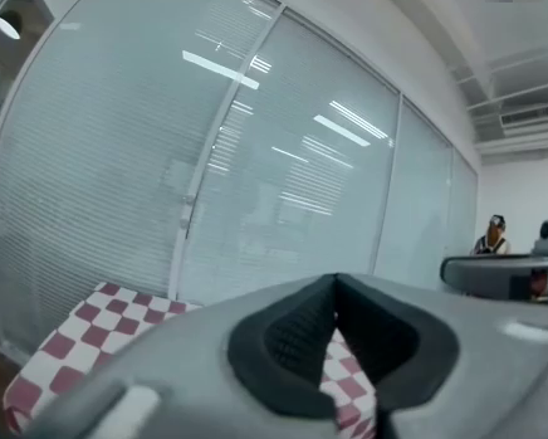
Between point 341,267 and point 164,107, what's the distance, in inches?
Approximately 46.1 inches
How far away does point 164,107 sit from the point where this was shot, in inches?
Approximately 27.2 inches
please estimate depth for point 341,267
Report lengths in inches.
Approximately 41.3 inches
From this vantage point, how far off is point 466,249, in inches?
Approximately 67.7 inches
